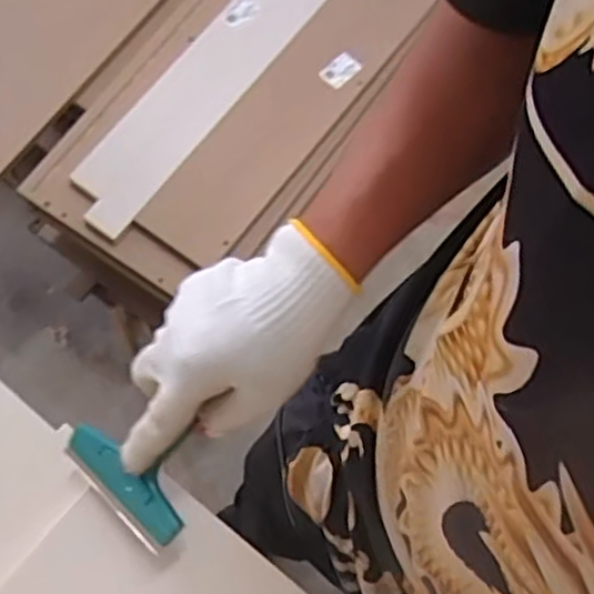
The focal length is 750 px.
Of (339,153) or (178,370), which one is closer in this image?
(178,370)

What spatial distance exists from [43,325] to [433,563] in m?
1.144

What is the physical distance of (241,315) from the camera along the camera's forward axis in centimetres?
42.8

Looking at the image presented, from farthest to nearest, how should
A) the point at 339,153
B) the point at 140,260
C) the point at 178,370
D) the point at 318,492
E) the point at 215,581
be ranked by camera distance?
the point at 339,153
the point at 140,260
the point at 318,492
the point at 215,581
the point at 178,370

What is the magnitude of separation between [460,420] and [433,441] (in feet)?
0.092

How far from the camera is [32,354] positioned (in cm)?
135.4

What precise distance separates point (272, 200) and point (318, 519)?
25.51 inches

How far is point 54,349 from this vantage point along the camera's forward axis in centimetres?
136.5

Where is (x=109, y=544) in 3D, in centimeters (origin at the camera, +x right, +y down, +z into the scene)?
(-13.1, 17.3, 49.5)

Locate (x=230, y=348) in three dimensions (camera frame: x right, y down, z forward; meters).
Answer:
(-0.038, 0.030, 0.423)

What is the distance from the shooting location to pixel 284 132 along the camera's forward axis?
46.79 inches

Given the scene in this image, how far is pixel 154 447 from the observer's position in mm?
451

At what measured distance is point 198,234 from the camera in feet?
3.612

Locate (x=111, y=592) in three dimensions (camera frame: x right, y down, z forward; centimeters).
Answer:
(-13.4, 21.5, 51.0)

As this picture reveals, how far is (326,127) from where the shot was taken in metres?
1.202

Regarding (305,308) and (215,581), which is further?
(215,581)

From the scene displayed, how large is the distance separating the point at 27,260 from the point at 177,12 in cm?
52.2

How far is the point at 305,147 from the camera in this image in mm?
1187

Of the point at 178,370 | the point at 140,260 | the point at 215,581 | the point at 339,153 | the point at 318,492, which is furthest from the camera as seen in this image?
the point at 339,153

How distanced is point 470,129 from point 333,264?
4.32 inches

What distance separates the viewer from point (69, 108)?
1.190 metres

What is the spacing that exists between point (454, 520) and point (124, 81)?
996 mm

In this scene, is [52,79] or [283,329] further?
[52,79]
